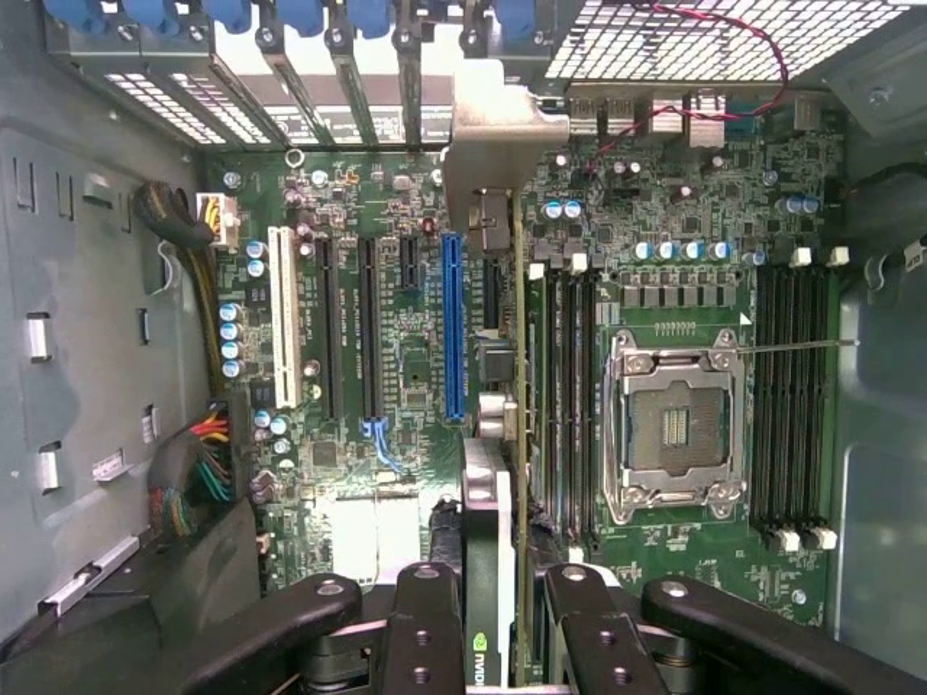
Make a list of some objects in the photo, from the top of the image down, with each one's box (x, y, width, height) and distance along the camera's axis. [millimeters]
green motherboard: [209, 117, 634, 507]; 284 mm
white PCI slot: [268, 227, 33, 181]; 274 mm
blue PCIe slot: [442, 235, 24, 186]; 287 mm
black PCIe slot: [400, 236, 20, 54]; 279 mm
black PCIe slot: [316, 239, 27, 181]; 281 mm
black PCIe slot: [358, 239, 26, 181]; 283 mm
black PCIe slot: [482, 259, 19, 70]; 284 mm
black memory slot: [749, 268, 19, 262]; 302 mm
black memory slot: [805, 271, 26, 253]; 301 mm
black memory slot: [542, 272, 20, 254]; 297 mm
black memory slot: [561, 272, 18, 268]; 289 mm
black memory slot: [579, 274, 19, 269]; 291 mm
silver CPU socket: [601, 329, 143, 195]; 298 mm
multicolored cable bundle: [191, 411, 42, 91]; 254 mm
multicolored cable bundle: [149, 488, 47, 49]; 217 mm

